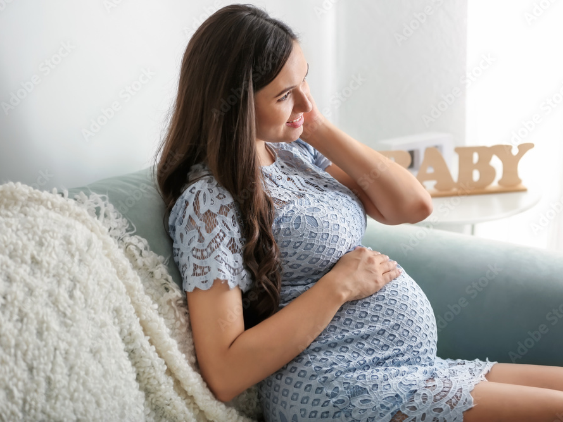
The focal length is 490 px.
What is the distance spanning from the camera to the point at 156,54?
1.29 m

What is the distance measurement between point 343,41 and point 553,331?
1460 millimetres

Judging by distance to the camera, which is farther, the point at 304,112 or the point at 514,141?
the point at 514,141

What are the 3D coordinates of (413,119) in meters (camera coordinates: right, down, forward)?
(0.56, -0.39, 2.08)

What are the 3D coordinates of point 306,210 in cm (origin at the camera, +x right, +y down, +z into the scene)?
(5, 0, 99)

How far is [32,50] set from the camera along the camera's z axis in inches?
39.1

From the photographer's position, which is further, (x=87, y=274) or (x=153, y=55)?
(x=153, y=55)

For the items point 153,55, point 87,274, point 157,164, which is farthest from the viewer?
point 153,55

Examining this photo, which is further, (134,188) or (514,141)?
(514,141)

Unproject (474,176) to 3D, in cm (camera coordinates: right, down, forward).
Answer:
(78, -14, 198)

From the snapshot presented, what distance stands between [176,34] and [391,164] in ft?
2.23

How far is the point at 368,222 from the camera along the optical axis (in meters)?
1.47

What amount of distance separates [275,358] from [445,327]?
525mm

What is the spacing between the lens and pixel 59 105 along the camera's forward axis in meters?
1.05

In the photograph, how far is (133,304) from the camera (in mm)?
824

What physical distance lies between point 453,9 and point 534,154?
67 cm

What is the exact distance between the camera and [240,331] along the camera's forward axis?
882 millimetres

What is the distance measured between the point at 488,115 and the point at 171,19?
134 centimetres

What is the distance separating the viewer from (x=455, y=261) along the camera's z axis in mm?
1215

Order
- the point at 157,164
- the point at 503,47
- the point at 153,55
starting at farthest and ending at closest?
the point at 503,47
the point at 153,55
the point at 157,164

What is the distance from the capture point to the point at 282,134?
102 centimetres

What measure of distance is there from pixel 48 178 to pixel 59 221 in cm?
32

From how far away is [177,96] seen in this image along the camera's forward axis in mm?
1013
